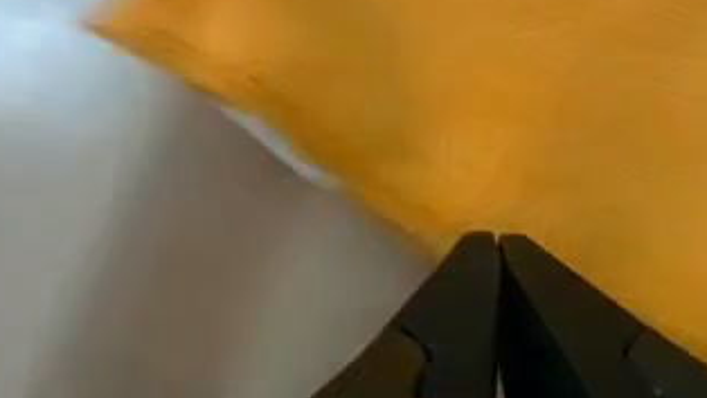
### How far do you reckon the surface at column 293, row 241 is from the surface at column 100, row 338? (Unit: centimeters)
roughly 4.4 centimeters

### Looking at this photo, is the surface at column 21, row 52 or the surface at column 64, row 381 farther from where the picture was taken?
The surface at column 21, row 52 lies farther out.

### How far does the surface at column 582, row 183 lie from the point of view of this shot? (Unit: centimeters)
That's 11.6 centimeters.

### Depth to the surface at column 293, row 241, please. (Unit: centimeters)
Depth: 14.5 centimeters.

